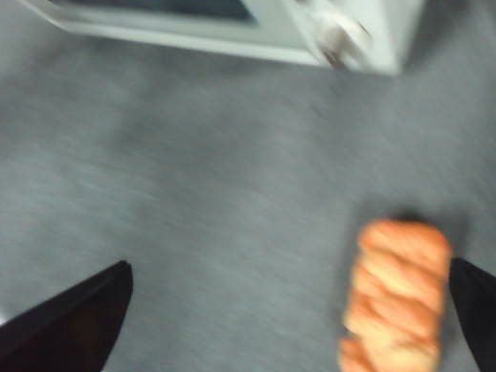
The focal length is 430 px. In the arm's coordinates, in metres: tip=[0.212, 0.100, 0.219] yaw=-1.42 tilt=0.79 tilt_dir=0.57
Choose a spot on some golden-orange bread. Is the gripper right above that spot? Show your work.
Golden-orange bread: pixel (390, 355)
Going straight down, the gripper lands at: (389, 299)
Error right in the image ≈ -0.003 m
Error up in the image ≈ -0.031 m
Image right, in the arm's axes = (cos(yaw), sin(yaw)) = (cos(-1.42), sin(-1.42)) = (0.150, -0.989)
Image up, in the arm's axes = (-sin(yaw), cos(yaw)) = (0.989, 0.150)
Move = error right × image right + error up × image up = -0.003 × (0.150, -0.989) + (-0.031) × (0.989, 0.150) = (-0.031, -0.002) m
Goal = tip + move = (0.212, 0.100) + (-0.031, -0.002) = (0.181, 0.098) m
Length of the move = √((-0.031)² + (-0.002)²) = 0.031 m
Lined up (within 0.02 m)? 0.031 ≥ 0.02, so no
